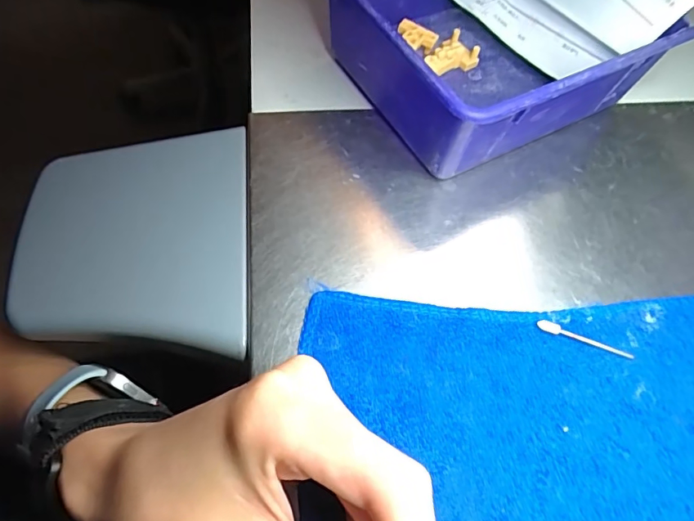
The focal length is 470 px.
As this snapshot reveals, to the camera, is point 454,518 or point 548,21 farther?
point 548,21

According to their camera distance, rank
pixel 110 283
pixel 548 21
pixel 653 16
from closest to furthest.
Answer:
pixel 653 16 < pixel 548 21 < pixel 110 283

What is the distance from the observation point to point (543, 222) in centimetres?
27.5

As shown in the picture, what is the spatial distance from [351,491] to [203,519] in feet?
0.175

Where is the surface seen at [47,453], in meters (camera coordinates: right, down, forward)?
(-0.125, 0.081, 0.192)

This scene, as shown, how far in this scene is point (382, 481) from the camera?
12.6 centimetres

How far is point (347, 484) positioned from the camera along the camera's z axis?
12.9 cm

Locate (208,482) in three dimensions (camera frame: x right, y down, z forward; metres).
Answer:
(-0.044, 0.071, 0.149)

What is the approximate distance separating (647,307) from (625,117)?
147 millimetres

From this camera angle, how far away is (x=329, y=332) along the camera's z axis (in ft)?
0.768

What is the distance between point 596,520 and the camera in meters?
0.201

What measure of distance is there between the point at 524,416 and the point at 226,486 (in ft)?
0.459

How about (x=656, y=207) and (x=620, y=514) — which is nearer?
(x=620, y=514)

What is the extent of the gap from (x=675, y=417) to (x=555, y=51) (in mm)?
230

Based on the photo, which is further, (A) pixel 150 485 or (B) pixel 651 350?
(B) pixel 651 350

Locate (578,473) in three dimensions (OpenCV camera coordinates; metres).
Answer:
(0.101, 0.093, 0.209)

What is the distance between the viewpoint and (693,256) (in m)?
0.268

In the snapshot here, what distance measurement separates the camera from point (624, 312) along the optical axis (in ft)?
0.809

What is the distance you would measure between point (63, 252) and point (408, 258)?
9.82 inches

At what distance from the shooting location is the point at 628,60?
25.2cm

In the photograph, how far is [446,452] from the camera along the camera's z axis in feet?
0.690

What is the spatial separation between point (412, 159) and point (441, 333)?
0.375ft

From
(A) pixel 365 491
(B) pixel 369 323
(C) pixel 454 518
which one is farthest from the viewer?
(B) pixel 369 323
